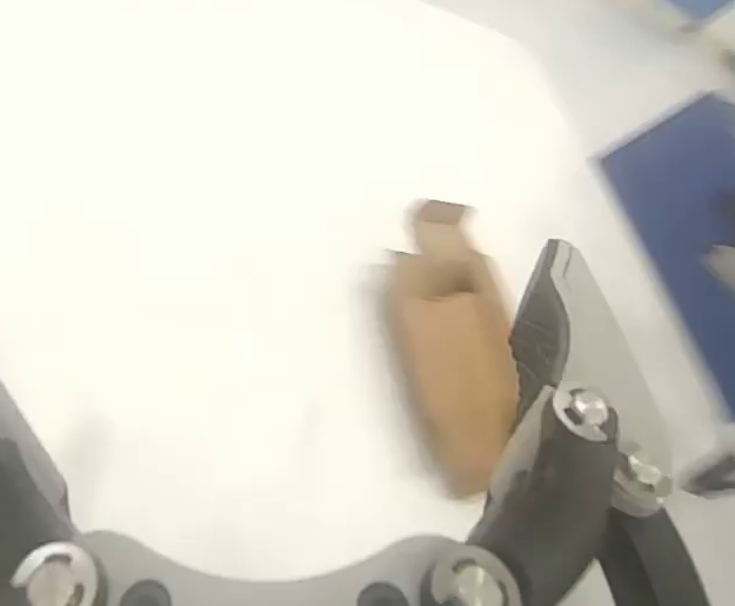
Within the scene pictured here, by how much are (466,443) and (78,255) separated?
0.280 m

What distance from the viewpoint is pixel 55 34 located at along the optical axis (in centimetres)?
33.9

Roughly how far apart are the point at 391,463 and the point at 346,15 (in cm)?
49.7

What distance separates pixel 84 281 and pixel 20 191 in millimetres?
64

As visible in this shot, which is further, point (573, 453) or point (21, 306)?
point (21, 306)

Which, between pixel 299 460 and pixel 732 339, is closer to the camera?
pixel 299 460

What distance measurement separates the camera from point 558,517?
0.079 m

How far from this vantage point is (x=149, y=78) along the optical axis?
0.384 meters

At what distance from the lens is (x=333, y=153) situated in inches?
19.80

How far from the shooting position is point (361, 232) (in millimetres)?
484

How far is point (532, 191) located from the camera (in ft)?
2.522

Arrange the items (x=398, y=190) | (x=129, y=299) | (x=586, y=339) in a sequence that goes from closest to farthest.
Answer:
(x=586, y=339)
(x=129, y=299)
(x=398, y=190)

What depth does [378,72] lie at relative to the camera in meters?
0.624

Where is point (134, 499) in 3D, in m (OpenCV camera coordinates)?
(-0.113, 0.096, 0.272)

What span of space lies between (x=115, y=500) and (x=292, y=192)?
263 mm

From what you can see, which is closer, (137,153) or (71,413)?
(71,413)

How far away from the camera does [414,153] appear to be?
60.2 cm

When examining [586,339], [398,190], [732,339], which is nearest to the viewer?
[586,339]

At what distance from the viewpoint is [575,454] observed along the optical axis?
8.5cm

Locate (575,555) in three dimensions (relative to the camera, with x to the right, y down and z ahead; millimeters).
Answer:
(25, 30, 77)

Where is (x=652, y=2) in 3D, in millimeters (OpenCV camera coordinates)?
(2398, -2496, 4746)

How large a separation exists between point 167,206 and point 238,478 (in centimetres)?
17.3

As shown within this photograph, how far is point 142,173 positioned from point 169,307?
0.314 feet
